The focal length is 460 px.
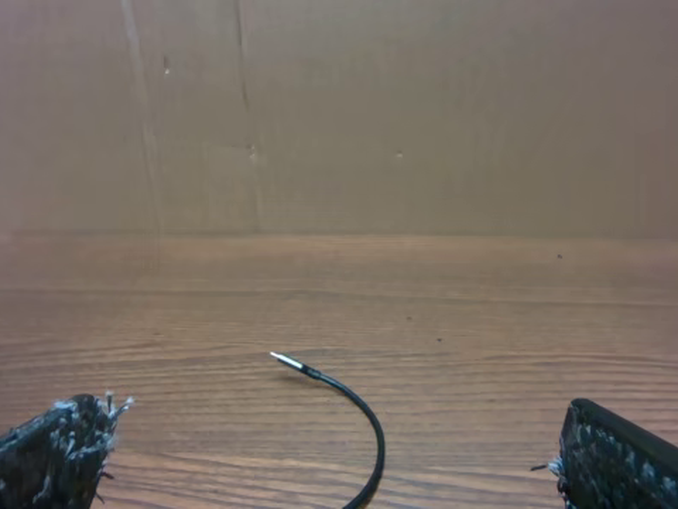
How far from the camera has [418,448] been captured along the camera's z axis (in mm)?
311

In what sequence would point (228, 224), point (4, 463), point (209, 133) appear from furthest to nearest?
point (228, 224), point (209, 133), point (4, 463)

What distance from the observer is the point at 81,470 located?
85 mm

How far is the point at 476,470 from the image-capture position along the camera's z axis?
0.295m

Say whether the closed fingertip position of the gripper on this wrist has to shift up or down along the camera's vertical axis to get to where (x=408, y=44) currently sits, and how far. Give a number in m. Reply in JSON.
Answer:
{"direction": "up", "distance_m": 0.279}

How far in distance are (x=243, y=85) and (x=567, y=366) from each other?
47.4cm

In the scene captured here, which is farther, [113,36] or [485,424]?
[113,36]

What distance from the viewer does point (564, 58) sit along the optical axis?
0.522 m

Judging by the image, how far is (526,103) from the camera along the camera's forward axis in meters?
0.547

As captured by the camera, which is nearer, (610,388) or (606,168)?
(610,388)

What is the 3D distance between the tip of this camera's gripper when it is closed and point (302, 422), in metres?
0.259

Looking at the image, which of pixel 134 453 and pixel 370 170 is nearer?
pixel 134 453

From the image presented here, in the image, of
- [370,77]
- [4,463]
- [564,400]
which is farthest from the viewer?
[370,77]

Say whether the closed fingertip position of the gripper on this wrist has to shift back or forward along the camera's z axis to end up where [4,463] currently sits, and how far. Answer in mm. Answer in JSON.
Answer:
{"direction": "back", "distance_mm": 29}

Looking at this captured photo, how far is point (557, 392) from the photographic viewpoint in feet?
1.165

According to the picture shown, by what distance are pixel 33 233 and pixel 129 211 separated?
0.162 meters

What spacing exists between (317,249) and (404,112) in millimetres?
204

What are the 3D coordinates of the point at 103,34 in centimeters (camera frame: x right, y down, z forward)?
(-29.0, -27.1, 56.0)

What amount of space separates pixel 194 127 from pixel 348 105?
0.670ft

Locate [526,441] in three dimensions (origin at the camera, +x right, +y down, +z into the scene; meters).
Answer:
(0.128, 0.128, 0.313)

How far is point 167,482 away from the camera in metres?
0.294

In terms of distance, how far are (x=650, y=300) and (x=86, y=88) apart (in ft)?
2.325

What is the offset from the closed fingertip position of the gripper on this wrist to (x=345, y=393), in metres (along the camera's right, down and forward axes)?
(0.005, 0.075, 0.266)

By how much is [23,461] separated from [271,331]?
37.2 cm

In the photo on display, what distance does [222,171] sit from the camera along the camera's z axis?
0.621 m

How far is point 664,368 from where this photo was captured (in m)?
0.374

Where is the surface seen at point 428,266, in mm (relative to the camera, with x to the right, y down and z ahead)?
(107, 14, 548)
